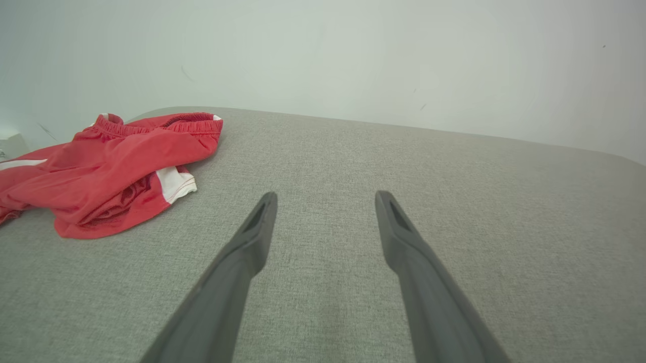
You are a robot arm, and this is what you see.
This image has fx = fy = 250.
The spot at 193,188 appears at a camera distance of 23.7 cm.
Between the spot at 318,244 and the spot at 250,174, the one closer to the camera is the spot at 318,244.
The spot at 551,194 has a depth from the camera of 29.3 cm.
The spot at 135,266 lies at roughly 18.1 cm from the camera.
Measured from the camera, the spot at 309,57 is 54.4 cm away.
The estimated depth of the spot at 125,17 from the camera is 50.2 cm.
